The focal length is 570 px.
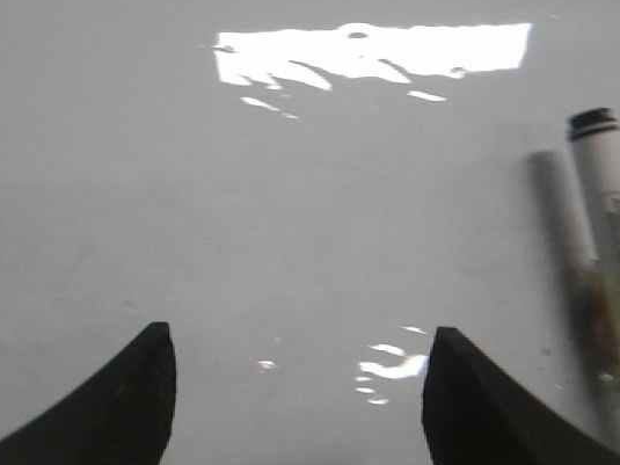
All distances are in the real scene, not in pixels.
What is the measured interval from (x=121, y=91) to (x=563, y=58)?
0.16 metres

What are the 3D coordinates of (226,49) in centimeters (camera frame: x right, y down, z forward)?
(-2.9, -6.3, 19.4)

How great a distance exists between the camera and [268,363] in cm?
18.4

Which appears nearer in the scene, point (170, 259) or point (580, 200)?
point (170, 259)

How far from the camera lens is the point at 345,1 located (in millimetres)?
204

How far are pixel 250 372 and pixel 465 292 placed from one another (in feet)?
0.25

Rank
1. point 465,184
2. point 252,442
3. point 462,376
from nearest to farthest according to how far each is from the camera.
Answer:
point 462,376, point 252,442, point 465,184

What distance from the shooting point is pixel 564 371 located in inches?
7.89

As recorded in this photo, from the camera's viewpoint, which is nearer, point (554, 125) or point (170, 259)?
point (170, 259)

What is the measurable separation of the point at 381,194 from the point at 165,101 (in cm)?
8.0

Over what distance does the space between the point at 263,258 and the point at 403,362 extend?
58 mm

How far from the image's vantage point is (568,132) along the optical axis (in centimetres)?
19.2

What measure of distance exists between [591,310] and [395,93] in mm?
102

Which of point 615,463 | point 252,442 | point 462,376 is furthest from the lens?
point 252,442

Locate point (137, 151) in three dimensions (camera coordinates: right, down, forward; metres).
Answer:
(-0.057, -0.027, 0.186)

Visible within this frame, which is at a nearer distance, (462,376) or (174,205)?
(462,376)

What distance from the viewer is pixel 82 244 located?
179 mm

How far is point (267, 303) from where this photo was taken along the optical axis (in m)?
0.19

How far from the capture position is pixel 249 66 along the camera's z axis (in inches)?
7.65

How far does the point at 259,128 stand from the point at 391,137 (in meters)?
0.05

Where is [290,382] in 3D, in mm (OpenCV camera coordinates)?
(-6, 47, 184)

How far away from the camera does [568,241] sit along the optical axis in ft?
0.68

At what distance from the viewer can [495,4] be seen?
0.21 meters
